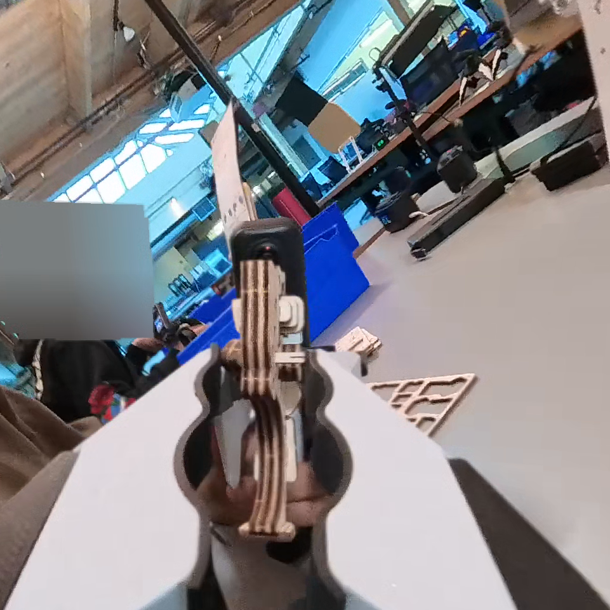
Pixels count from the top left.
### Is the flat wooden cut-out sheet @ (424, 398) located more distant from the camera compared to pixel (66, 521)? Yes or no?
yes

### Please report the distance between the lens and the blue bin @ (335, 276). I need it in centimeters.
approximately 77.0 cm

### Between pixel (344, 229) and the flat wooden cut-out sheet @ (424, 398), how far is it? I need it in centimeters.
approximately 80.6 cm

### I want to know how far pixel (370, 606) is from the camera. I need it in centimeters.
approximately 6.2 cm

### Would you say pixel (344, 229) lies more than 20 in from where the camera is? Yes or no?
yes

